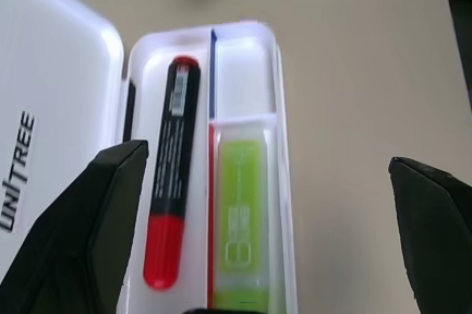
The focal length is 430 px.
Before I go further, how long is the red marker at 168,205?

Roughly 4.8 inches

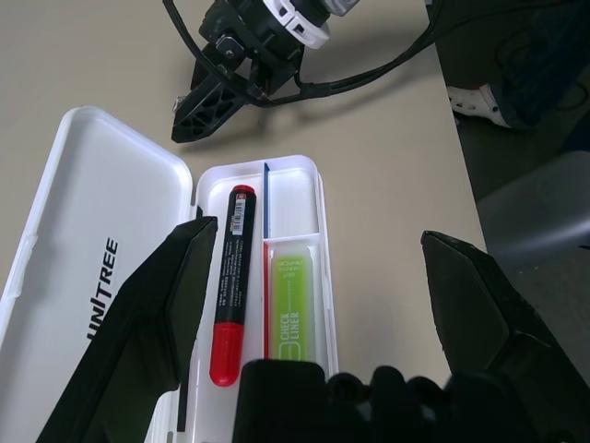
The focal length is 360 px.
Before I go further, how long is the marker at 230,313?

Roughly 4.8 inches

